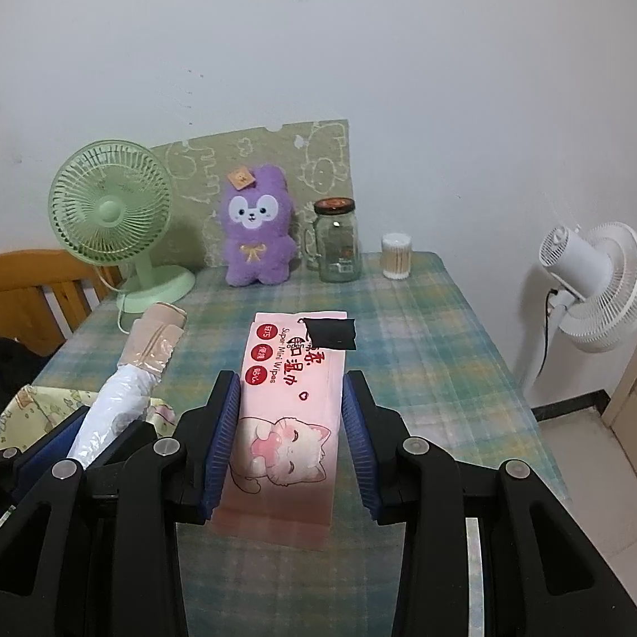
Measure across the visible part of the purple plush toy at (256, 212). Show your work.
Actual span ≈ 21.7 cm
Edges: (253, 169), (262, 282)
Span in the image = √((262 - 253)² + (282 - 169)²) = 113 px
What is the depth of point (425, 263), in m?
0.64
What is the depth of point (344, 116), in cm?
57.9
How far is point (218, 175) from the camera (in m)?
0.65
